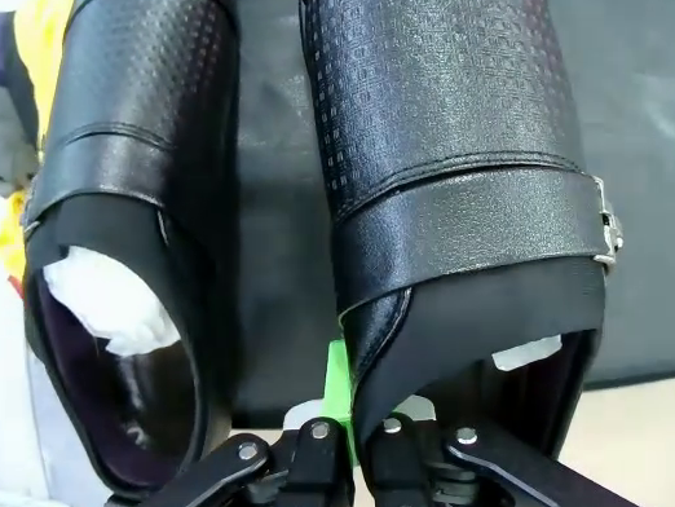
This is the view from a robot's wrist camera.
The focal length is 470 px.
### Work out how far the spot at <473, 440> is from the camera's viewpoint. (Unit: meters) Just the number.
0.096

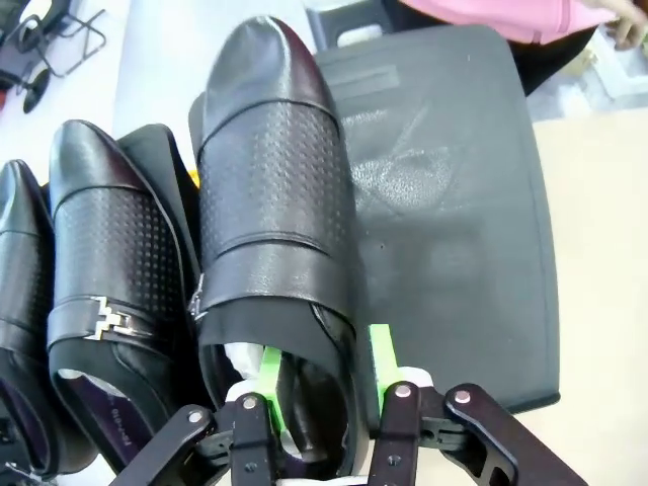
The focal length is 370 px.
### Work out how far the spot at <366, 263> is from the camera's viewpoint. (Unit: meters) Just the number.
0.219

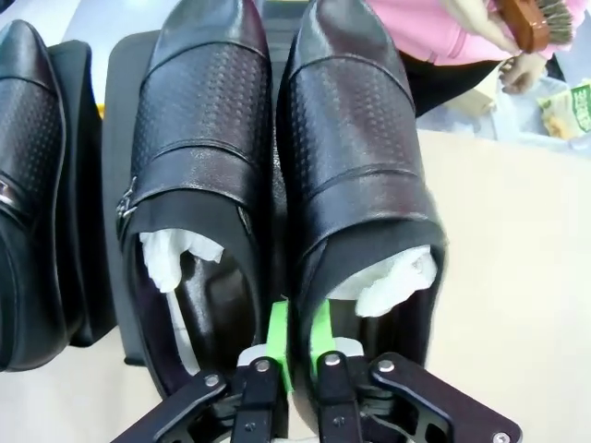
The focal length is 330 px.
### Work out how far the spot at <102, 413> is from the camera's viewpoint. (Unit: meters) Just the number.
0.275

